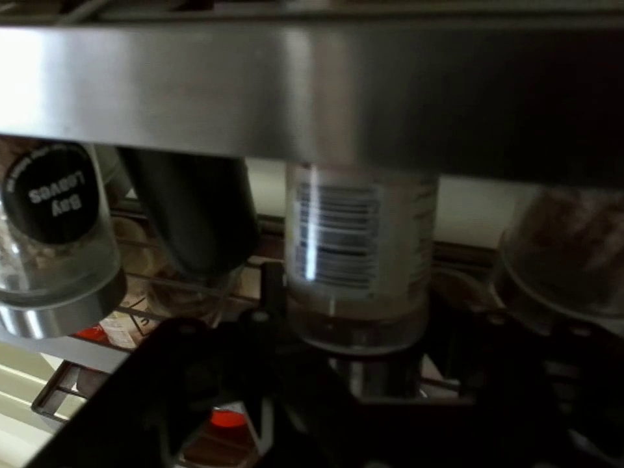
Width across the pale barcode label near column 336, row 210, please. Measure in centimetres. Digits only.

2.2

